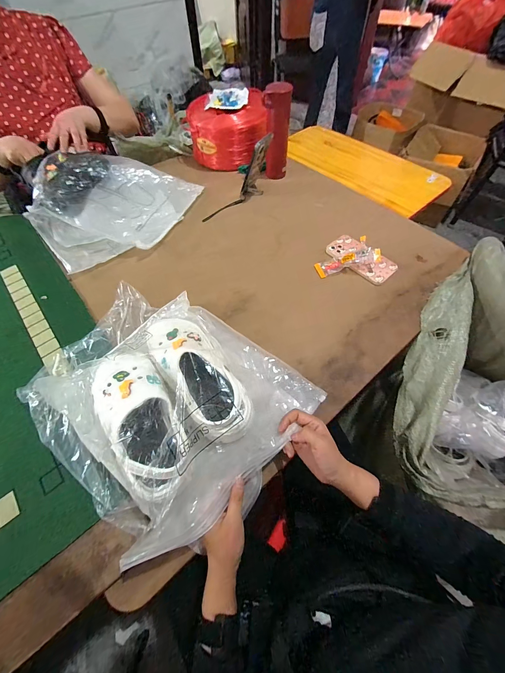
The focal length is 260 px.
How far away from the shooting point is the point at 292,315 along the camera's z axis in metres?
0.57

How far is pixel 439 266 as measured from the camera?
1.993ft

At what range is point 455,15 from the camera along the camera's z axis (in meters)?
1.34

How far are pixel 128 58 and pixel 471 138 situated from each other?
7.114 ft

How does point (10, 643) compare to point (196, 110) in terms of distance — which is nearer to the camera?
point (10, 643)

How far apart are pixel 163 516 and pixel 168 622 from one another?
794mm

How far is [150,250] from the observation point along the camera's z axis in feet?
2.18

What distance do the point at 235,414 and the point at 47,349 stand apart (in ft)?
1.36

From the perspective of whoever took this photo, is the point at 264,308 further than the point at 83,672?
No

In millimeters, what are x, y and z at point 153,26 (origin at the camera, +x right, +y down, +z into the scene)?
(-636, -1983, 1680)

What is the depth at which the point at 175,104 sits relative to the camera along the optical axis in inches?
72.24

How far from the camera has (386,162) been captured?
860 millimetres

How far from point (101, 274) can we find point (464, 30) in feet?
7.09

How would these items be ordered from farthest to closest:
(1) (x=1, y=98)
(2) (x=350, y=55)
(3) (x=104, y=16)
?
1. (3) (x=104, y=16)
2. (2) (x=350, y=55)
3. (1) (x=1, y=98)

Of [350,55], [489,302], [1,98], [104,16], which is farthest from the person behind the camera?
[104,16]

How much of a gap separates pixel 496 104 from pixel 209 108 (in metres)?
1.51

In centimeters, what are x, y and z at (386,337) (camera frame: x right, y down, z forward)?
(26.9, 0.2, 52.7)

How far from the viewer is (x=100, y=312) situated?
1.894 feet

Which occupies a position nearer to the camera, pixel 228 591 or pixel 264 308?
pixel 228 591

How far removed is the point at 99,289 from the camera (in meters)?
0.60

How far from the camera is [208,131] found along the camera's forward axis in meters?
0.78

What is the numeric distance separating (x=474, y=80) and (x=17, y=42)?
191.9 centimetres

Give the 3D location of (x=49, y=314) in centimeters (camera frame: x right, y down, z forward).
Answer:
(-44.1, -4.8, 56.9)
